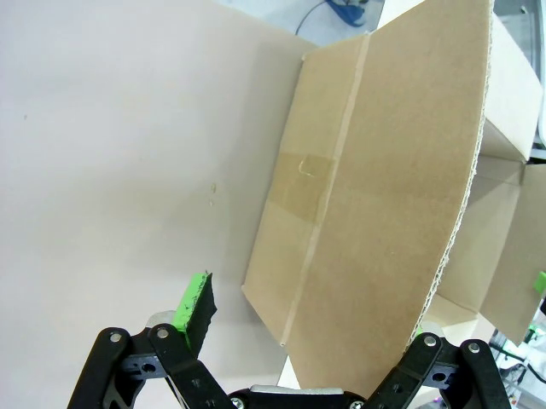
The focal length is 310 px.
[request] in the picture how much farther away pixel (247, 123) is than pixel (389, 38)
[reply] About 14.8 centimeters
[request] how far pixel (264, 178) from pixel (389, 38)
[reply] About 19.1 centimeters
[request] Depth comparison between pixel (264, 178) and pixel (368, 126): which is farther?
[reply] Pixel (264, 178)
[request] In the actual world, pixel (60, 84) is how far from pixel (368, 126)?
[reply] About 25.1 centimeters
[request] How far are pixel (283, 138) and pixel (247, 123) from each other?
[reply] About 3.8 centimeters
[request] please estimate depth for pixel (482, 68)
[reply] About 8.3 centimeters
